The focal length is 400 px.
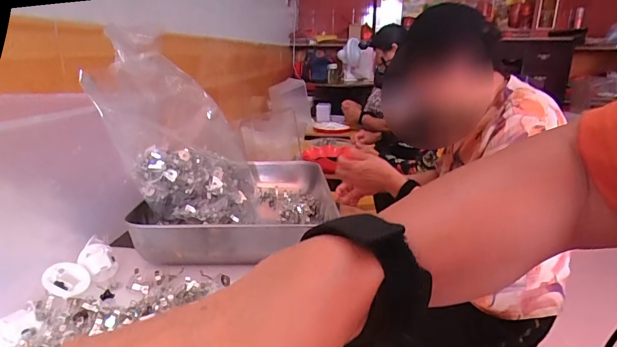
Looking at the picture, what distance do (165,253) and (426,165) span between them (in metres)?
1.337

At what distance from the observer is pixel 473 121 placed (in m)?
1.103

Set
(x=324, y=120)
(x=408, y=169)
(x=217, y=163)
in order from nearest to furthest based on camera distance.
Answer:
(x=217, y=163), (x=408, y=169), (x=324, y=120)

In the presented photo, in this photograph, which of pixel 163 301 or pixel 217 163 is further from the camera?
pixel 217 163

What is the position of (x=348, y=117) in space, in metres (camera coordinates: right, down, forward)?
(0.268, -0.374, 2.677)

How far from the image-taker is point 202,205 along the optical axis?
0.370m

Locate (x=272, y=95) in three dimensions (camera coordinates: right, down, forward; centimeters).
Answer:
(-22.0, -46.9, 241.1)

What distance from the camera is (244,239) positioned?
0.353 metres

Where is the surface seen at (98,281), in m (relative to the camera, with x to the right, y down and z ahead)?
(-0.179, 0.092, 0.341)

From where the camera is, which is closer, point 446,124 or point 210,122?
point 210,122

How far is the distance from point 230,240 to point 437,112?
888 millimetres

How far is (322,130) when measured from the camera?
2443 millimetres

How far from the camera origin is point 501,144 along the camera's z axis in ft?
2.603

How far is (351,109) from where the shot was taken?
2.527m

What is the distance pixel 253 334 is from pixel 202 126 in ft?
1.206

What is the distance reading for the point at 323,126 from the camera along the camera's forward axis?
256.5 cm

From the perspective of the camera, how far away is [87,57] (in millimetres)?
661

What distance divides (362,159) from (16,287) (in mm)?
706

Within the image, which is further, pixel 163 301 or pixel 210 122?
pixel 210 122

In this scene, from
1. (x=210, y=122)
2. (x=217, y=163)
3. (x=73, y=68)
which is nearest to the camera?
(x=217, y=163)

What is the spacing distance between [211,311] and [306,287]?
1.33 inches

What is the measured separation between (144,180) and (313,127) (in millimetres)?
2170

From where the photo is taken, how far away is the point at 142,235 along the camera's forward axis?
0.344m
